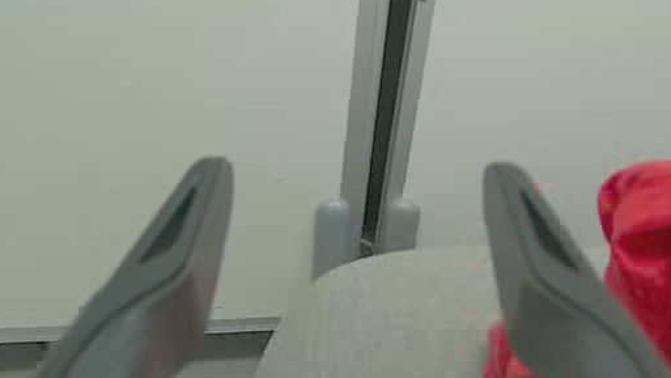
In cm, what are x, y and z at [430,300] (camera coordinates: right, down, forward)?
(5.7, 6.6, 38.4)

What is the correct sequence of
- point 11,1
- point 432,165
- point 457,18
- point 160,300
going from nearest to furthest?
point 160,300 < point 11,1 < point 457,18 < point 432,165

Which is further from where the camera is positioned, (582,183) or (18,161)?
(582,183)

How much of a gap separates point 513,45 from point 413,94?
116 mm

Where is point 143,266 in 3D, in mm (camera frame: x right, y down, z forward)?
(-25, 10, 86)

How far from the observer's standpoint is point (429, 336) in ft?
1.161

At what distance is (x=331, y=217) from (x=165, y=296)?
0.636m

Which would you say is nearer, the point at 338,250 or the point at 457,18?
the point at 457,18

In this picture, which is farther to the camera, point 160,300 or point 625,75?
point 625,75

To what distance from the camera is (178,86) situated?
62.4 centimetres

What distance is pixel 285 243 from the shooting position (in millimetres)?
730

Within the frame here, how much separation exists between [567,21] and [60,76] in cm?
50.3

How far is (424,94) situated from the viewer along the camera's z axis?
66.4cm

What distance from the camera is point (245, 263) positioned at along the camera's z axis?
735 millimetres

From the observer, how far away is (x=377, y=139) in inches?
27.53

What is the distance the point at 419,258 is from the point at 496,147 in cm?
30.5

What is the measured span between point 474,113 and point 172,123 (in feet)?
1.034

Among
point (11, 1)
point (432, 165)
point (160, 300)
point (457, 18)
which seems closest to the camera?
point (160, 300)

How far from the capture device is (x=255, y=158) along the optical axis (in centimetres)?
67.3

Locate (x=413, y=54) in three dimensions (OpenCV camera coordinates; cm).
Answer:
(7.9, -13.7, 64.2)

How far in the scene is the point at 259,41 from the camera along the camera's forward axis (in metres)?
0.613

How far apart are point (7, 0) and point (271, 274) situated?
38.7cm

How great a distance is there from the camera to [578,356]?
0.074 meters
